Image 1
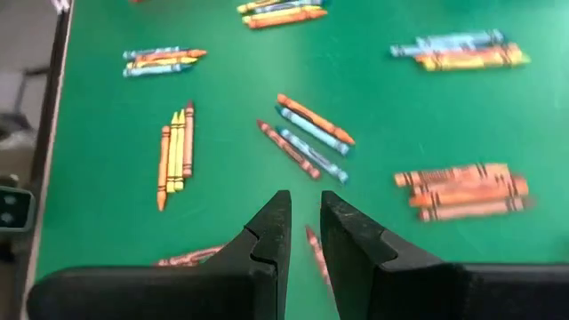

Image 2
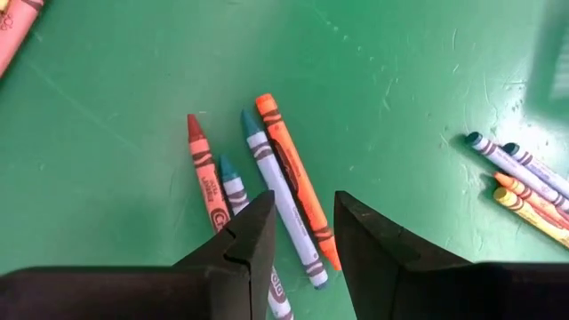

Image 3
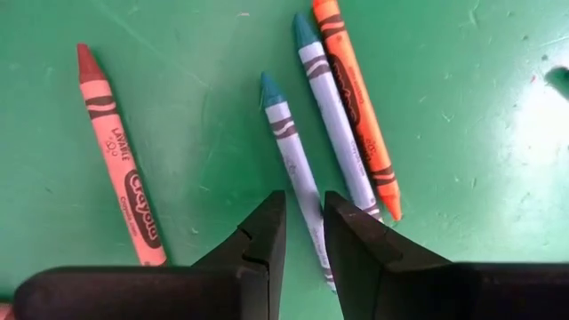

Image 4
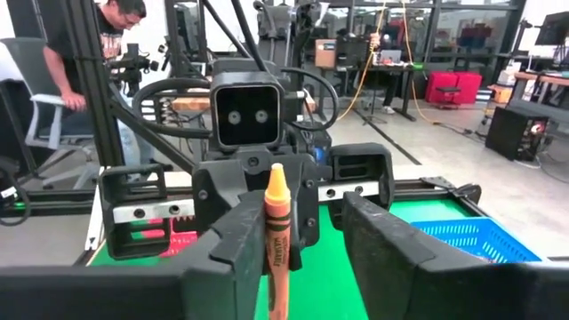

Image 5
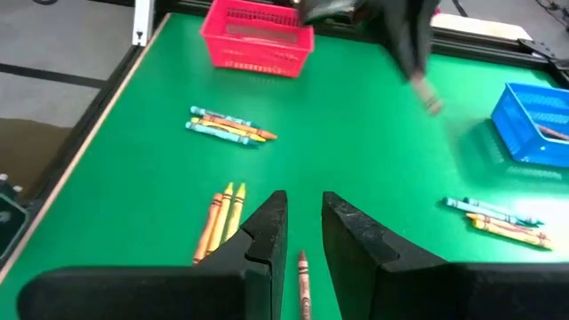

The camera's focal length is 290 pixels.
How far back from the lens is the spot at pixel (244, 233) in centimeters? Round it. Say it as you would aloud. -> Seven centimetres.
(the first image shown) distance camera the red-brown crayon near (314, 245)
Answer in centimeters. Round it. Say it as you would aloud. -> Twenty-five centimetres.
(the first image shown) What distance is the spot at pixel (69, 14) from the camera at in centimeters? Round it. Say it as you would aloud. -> Forty-three centimetres.
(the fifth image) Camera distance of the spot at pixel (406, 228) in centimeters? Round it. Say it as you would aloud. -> Thirty-one centimetres.
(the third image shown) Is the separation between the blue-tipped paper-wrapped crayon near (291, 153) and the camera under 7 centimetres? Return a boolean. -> False
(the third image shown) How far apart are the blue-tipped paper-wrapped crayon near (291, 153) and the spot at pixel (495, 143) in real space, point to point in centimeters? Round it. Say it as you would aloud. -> Ten centimetres.
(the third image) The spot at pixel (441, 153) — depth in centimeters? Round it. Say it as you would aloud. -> Thirteen centimetres.
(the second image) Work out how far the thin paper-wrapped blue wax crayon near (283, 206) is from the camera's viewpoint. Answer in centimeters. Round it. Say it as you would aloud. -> Thirteen centimetres.
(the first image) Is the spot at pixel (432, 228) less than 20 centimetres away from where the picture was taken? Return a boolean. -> False
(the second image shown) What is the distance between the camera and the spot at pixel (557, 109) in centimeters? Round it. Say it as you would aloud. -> Nineteen centimetres.
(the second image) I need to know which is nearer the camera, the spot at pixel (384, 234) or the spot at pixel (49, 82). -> The spot at pixel (384, 234).
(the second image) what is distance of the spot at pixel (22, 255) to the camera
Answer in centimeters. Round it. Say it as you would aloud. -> Eleven centimetres.
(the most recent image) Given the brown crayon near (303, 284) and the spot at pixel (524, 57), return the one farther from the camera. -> The spot at pixel (524, 57).
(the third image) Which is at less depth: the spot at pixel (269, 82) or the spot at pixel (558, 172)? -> The spot at pixel (269, 82).
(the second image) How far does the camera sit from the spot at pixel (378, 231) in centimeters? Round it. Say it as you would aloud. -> Seven centimetres.
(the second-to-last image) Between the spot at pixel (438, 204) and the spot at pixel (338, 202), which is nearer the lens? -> The spot at pixel (338, 202).
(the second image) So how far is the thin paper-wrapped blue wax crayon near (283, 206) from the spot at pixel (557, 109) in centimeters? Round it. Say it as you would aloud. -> Twenty centimetres.
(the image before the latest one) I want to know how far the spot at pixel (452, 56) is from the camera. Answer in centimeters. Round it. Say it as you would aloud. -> Four hundred seventy-three centimetres.
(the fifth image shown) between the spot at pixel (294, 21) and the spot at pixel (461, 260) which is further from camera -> The spot at pixel (294, 21).
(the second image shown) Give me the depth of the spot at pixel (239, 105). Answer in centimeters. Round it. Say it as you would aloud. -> Fourteen centimetres.
